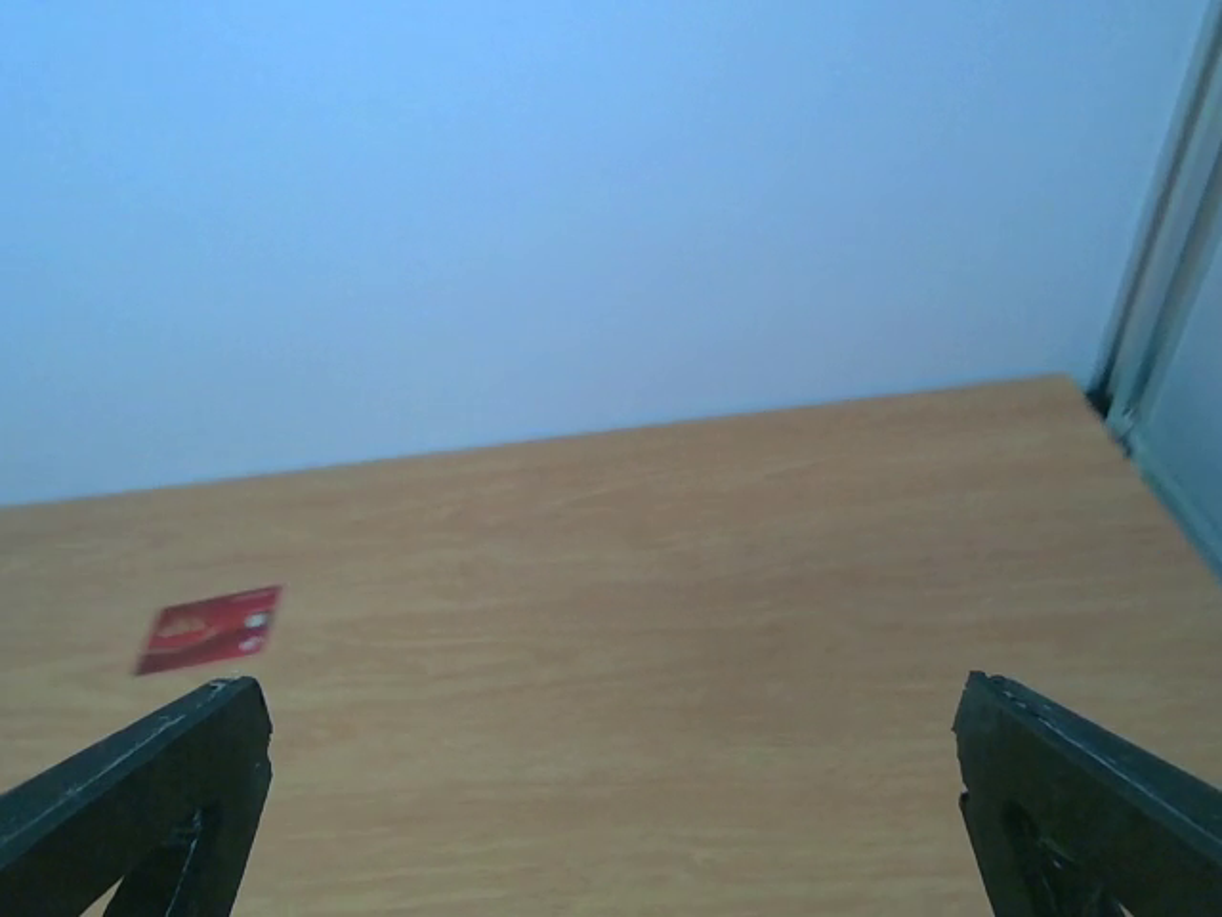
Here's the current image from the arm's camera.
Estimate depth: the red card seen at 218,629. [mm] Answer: 473 mm from the camera.
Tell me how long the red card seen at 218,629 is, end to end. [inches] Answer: It comes to about 3.3 in.
